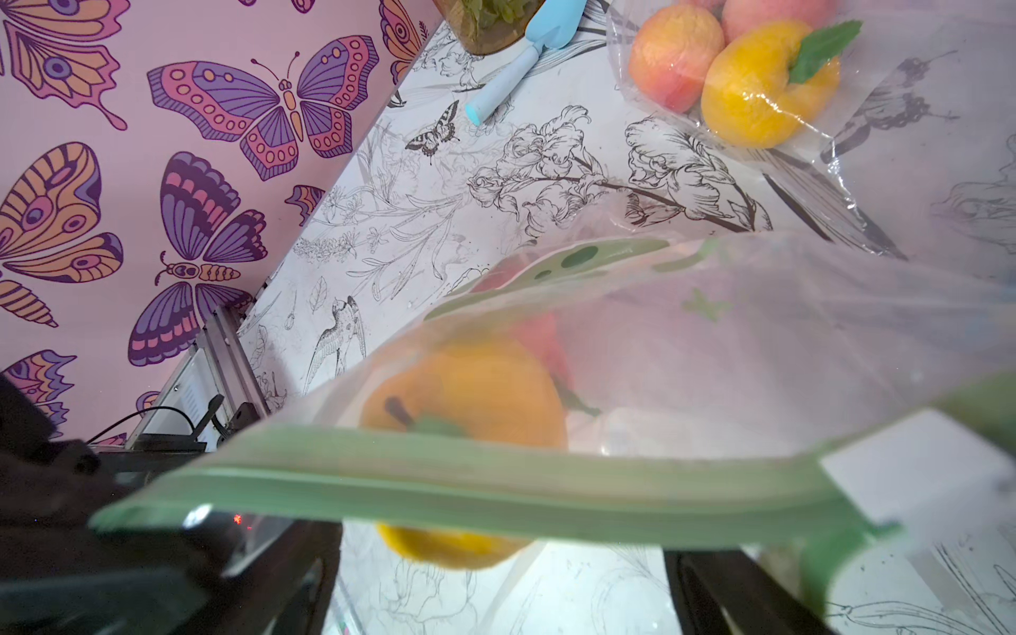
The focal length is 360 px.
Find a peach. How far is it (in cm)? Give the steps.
Location: (679, 41)
Endpoints: (637, 35), (707, 69)
Span in pixels = √((707 - 637)² + (69 - 35)²) = 78 px
True span ≈ 6.1 cm
Depth = focal length × true span / span in pixels = 360 × 6.1 / 78 = 28.2 cm
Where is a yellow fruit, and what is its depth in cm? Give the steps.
Location: (756, 109)
Endpoints: (730, 44), (802, 124)
Span in pixels = √((802 - 730)² + (124 - 44)²) = 108 px
True span ≈ 6.8 cm
Depth = focal length × true span / span in pixels = 360 × 6.8 / 108 = 22.7 cm
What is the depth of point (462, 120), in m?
0.45
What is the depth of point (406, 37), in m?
0.59
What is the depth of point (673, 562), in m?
0.09
